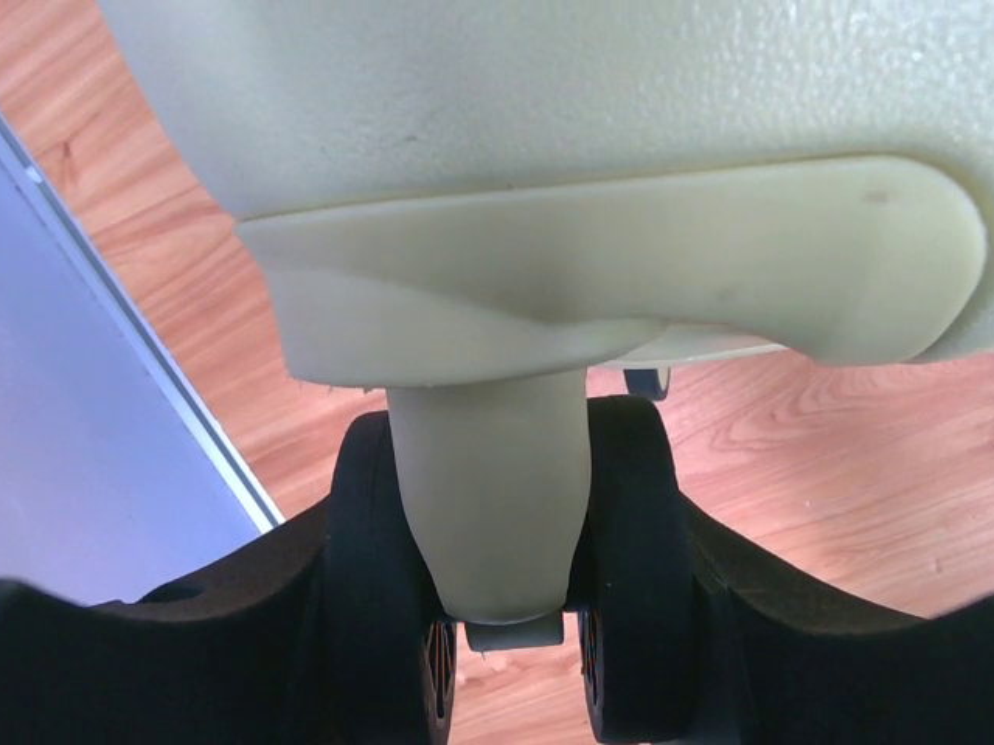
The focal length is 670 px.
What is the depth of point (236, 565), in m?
0.084
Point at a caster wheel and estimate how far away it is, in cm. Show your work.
Pixel: (392, 635)
Endpoints: (323, 584), (429, 577)
Size in the image = √((429 - 323)² + (584 - 577)²) = 106 px
Actual size ≈ 1.3 cm
Depth = focal length × actual size / size in the image = 670 × 1.3 / 106 = 8.2 cm
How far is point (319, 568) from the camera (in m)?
0.084
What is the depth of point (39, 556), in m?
0.296
